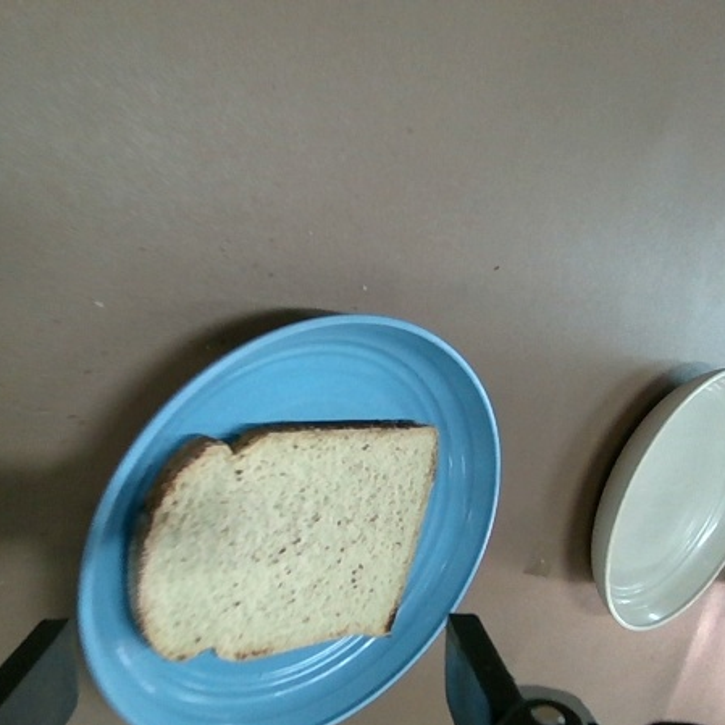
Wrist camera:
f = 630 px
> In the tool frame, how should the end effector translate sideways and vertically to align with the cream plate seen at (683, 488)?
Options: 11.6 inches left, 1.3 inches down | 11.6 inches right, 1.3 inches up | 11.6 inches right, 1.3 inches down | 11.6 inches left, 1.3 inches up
11.6 inches right, 1.3 inches down
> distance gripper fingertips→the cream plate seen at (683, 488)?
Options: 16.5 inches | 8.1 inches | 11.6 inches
16.5 inches
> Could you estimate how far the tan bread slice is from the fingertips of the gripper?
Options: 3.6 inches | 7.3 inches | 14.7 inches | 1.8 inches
3.6 inches
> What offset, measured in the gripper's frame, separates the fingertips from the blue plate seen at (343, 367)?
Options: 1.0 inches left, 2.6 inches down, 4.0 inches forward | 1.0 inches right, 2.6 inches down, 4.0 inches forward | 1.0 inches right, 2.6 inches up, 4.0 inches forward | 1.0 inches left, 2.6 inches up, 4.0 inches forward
1.0 inches right, 2.6 inches up, 4.0 inches forward
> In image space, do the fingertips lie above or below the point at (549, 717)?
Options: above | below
above
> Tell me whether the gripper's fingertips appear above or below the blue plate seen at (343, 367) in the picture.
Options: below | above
below
